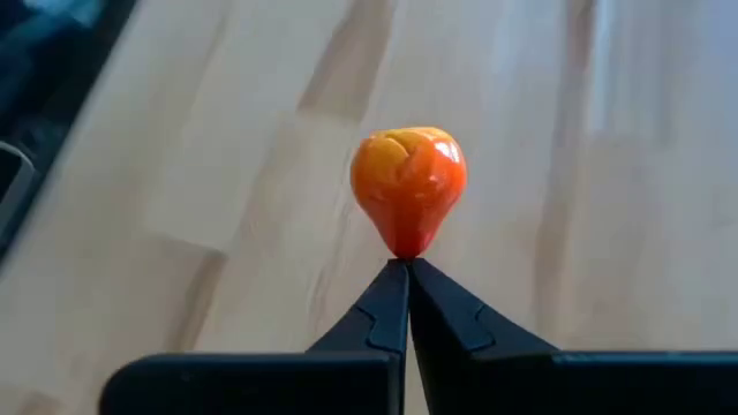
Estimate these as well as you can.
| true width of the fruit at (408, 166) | 0.031 meters |
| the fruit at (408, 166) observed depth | 0.094 meters |
